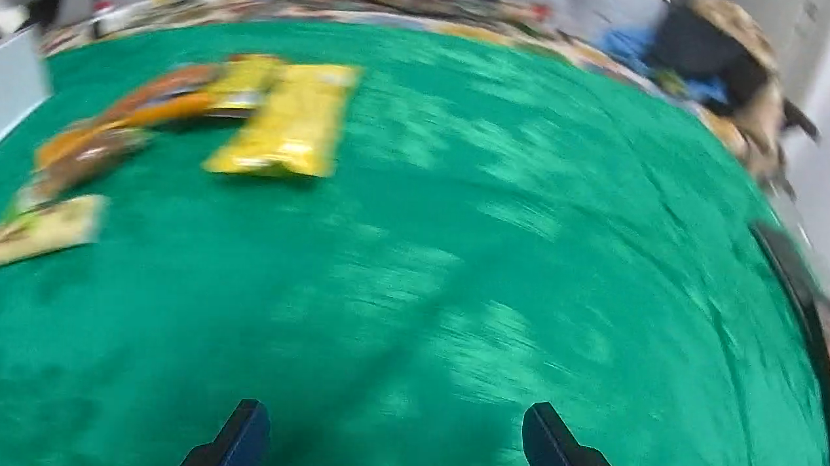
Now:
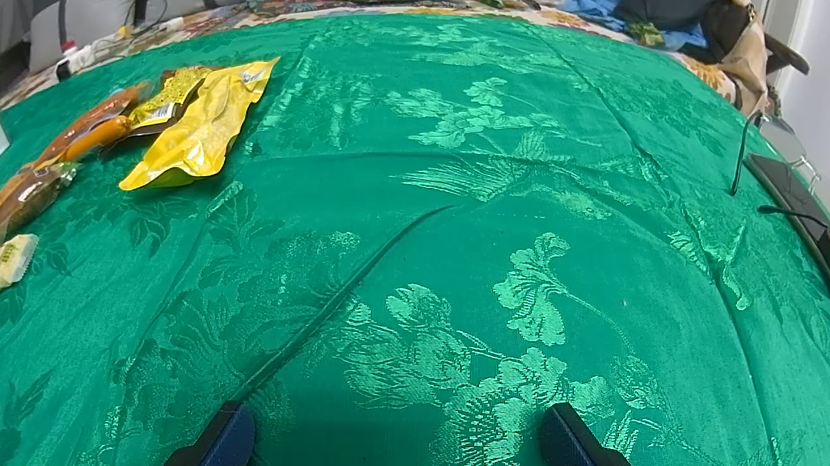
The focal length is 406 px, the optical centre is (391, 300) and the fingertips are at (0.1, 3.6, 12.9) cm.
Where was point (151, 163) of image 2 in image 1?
[240, 149]
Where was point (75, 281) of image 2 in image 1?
[157, 255]
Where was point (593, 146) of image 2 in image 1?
[628, 199]
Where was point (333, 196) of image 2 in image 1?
[425, 216]
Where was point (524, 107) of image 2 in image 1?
[572, 153]
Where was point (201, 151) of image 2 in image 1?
[303, 150]
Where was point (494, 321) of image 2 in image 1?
[558, 341]
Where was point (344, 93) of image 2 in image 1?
[419, 114]
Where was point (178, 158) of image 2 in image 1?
[278, 151]
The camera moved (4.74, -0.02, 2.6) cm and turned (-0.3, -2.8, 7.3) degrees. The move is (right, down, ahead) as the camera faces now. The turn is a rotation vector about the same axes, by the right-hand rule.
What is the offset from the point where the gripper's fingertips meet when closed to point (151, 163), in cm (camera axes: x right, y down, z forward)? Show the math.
In image 1: (240, 149)
Lens distortion: too large to triangulate
Estimated depth ~ 17.9 cm
Right of the camera ~ -12.7 cm
Down from the camera ~ -7.2 cm
Offset = (right, down, depth) - fingertips = (-12.7, -7.2, 17.9) - (0.1, 3.6, 12.9) = (-12.8, -10.8, 5.0) cm
If I closed now, would that point be between the fingertips? no
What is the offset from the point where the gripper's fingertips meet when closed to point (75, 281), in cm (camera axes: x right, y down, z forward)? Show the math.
In image 1: (157, 255)
Lens distortion: too large to triangulate
Estimated depth ~ 15.5 cm
Right of the camera ~ -15.6 cm
Down from the camera ~ -0.9 cm
Offset = (right, down, depth) - fingertips = (-15.6, -0.9, 15.5) - (0.1, 3.6, 12.9) = (-15.7, -4.5, 2.6) cm
If I closed now, would that point be between the fingertips? no
